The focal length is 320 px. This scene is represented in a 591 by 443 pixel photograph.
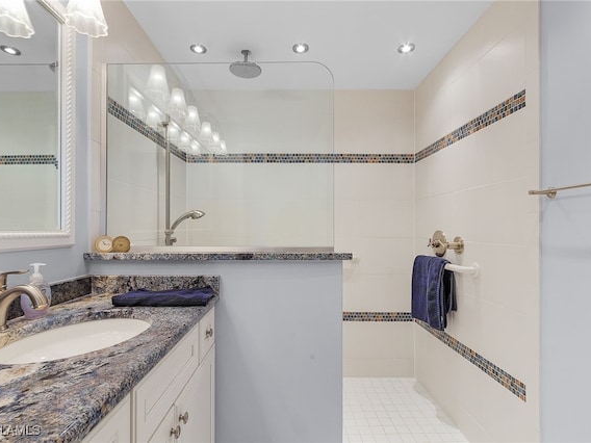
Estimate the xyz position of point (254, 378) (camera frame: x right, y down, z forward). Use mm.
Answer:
(-185, 709, 1440)

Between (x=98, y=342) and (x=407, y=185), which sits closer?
(x=98, y=342)

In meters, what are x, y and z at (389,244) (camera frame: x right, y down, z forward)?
(0.78, 0.19, 2.59)

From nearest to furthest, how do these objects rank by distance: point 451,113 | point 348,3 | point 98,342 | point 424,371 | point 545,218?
point 98,342, point 545,218, point 348,3, point 451,113, point 424,371

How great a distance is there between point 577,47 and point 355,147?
61.6 inches

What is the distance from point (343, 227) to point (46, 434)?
7.56ft

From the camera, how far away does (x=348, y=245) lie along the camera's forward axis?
103 inches

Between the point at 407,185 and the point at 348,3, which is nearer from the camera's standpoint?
the point at 348,3

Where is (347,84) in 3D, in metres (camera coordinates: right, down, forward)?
(0.41, -1.10, 2.53)

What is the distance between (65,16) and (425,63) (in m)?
2.07

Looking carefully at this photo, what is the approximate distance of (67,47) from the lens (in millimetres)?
1273

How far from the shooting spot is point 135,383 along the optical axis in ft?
2.20

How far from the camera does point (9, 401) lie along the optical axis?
539 millimetres

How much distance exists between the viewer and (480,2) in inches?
63.0

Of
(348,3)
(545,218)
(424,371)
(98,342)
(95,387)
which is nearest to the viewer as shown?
(95,387)

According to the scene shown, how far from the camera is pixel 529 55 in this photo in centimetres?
136

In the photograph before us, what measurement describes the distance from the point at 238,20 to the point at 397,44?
0.98 m

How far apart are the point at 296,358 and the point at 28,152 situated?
1299 millimetres

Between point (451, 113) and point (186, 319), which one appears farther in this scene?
point (451, 113)

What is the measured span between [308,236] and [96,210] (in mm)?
1009

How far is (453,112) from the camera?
78.9 inches

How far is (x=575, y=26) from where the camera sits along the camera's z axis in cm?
116

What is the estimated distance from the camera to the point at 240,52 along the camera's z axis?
2068 millimetres
